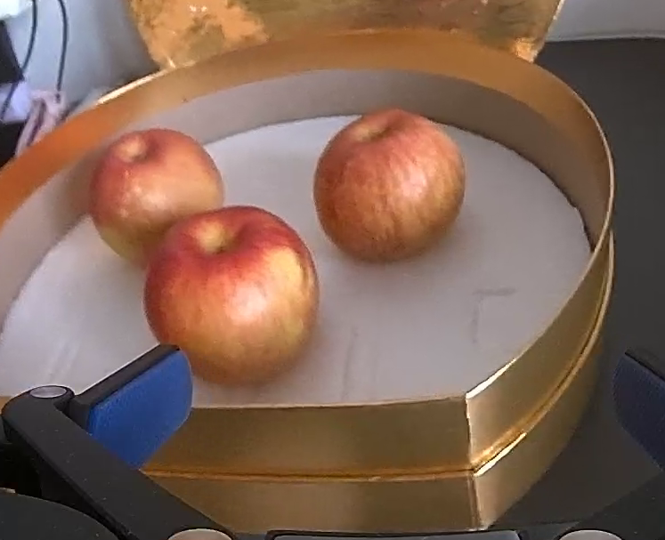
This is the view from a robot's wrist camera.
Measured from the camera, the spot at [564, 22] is 56.4 cm away.
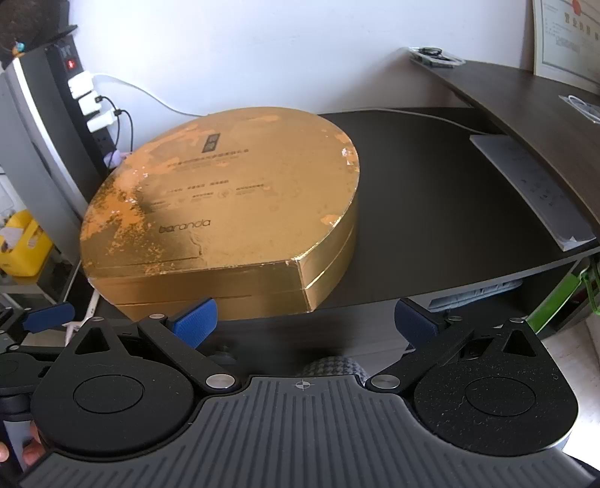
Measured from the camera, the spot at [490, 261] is 28.6 cm away.
